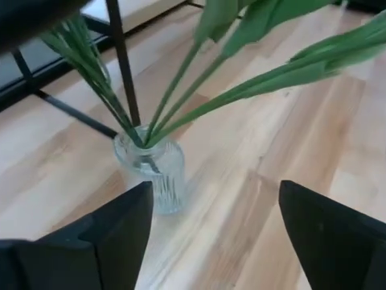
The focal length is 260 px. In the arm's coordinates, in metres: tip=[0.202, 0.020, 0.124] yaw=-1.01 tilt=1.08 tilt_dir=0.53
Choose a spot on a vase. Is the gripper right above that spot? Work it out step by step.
Vase: at (151, 170)
Spot straight below the gripper: (195, 286)
Offset right in the picture: about -0.041 m
Offset up in the picture: about 0.068 m
Picture right, in the arm's axes = (cos(yaw), sin(yaw)) = (cos(-1.01), sin(-1.01)) = (0.532, -0.847)
Picture up, in the arm's axes = (-sin(yaw), cos(yaw)) = (0.847, 0.532)
Move = offset right * picture right + offset up * picture up = -0.041 * (0.532, -0.847) + 0.068 * (0.847, 0.532) = (0.036, 0.071) m
Goal = tip + move = (0.202, 0.020) + (0.036, 0.071) = (0.238, 0.091) m
Distance to move = sqrt(0.036^2 + 0.071^2) = 0.080 m
Lined up (within 0.02 m)? 0.080 >= 0.02, so no
